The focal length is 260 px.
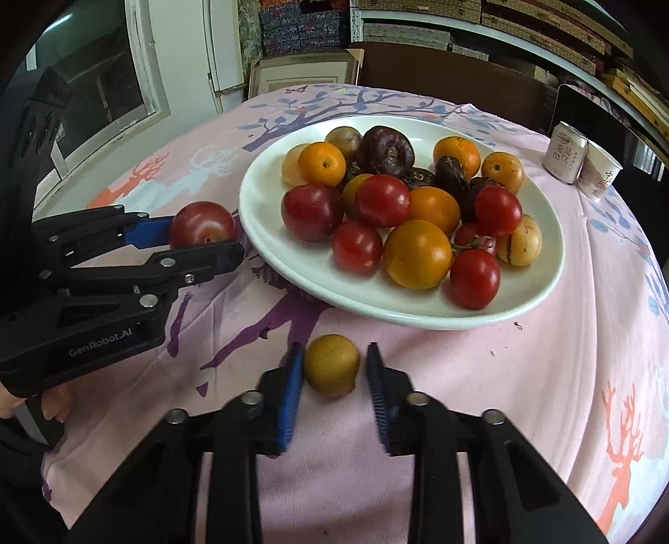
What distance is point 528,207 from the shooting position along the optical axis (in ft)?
0.567

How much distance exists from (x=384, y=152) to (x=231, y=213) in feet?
0.451

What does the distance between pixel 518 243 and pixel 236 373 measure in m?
0.183

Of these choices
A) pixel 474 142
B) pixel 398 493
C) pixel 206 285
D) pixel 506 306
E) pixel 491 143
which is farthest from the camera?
pixel 491 143

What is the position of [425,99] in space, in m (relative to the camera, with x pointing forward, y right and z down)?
(0.419, 0.189, -0.395)

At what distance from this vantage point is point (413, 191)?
154 millimetres

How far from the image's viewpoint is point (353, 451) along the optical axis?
0.332 ft

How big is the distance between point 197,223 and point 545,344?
0.220 m

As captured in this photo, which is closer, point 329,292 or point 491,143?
point 329,292

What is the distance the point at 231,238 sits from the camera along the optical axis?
0.133 meters

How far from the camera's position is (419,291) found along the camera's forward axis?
0.469ft

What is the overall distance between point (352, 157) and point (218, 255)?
0.440ft

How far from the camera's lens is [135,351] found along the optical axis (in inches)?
2.67

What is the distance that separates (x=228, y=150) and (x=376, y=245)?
0.904ft

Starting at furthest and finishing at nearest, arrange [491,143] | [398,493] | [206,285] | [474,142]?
[491,143]
[474,142]
[206,285]
[398,493]

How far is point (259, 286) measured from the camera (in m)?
0.159

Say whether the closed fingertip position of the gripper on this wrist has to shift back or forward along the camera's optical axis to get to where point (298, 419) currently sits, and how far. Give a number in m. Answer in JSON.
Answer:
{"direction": "back", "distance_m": 0.018}

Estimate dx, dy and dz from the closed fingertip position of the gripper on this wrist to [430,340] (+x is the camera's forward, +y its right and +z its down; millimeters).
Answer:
(4, 50, -6)

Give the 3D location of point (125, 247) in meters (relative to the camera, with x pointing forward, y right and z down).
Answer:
(0.188, -0.207, -0.037)

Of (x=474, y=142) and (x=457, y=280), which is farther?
(x=474, y=142)

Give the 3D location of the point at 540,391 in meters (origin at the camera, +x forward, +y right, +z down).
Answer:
(0.105, 0.119, 0.062)

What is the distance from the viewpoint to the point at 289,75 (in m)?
0.978

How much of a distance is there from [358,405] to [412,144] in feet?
0.847

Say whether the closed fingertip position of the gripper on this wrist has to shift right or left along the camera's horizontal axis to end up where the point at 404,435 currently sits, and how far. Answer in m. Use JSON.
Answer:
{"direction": "right", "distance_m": 0.020}

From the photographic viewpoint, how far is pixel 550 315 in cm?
13.5

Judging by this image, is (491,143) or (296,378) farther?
(491,143)

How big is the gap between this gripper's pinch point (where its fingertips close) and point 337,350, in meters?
0.020
